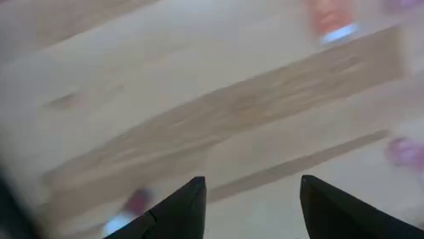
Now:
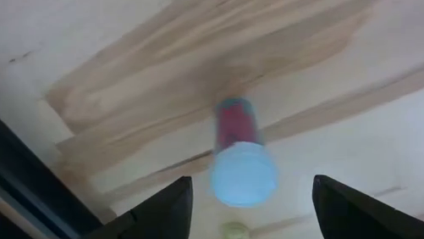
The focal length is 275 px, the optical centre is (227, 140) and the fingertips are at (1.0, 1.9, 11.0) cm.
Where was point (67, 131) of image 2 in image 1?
[51, 196]
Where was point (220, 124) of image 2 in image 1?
[127, 202]
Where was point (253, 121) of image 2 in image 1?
[142, 203]
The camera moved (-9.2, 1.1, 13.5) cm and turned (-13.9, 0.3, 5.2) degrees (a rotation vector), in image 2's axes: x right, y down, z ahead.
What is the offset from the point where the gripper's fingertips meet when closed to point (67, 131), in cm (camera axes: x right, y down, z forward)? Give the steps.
Same point in image 1: (51, 196)
Lens distortion: small, but the point shifts too little to triangulate reliably
Depth ≈ 16.0 cm
Right of the camera = (x − centre x) × depth / focal length = (67 − 227) × 16.0 / 275 = -9.3 cm
Down from the camera = (y − centre y) × depth / focal length = (131 − 140) × 16.0 / 275 = -0.5 cm
From the fingertips = (right, down, depth) − fingertips = (-9.3, -0.5, 16.0) − (1.0, 1.9, 11.0) = (-10.3, -2.4, 5.0) cm
Would the fingertips close on that exact spot? no
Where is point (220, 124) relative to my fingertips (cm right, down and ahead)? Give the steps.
Same point in image 1: (127, 202)
Lens distortion: small
Without the rotation = (127, 202) rotated by (13.9, -0.3, -5.2) degrees = (131, 143)
Disparity in x = 131 − 220 = -89 px
Pixels from centre = 131 − 227 = -96 px
Depth = (focal length × move right − pixels from centre × move ahead) / disparity = (275 × (-9.2) − (-96) × 13.5) / (-89) = (-2530 − (-1296)) / (-89) = -1234 / (-89) = 13.9 cm
Right of the camera = (x − centre x) × depth / focal length = (220 − 227) × 13.9 / 275 = -0.4 cm
Down from the camera = (y − centre y) × depth / focal length = (124 − 140) × 13.9 / 275 = -0.8 cm
From the fingertips = (right, down, depth) − fingertips = (-0.4, -0.8, 13.9) − (1.0, 1.9, 11.0) = (-1.4, -2.7, 2.9) cm
Would the fingertips close on that exact spot? no
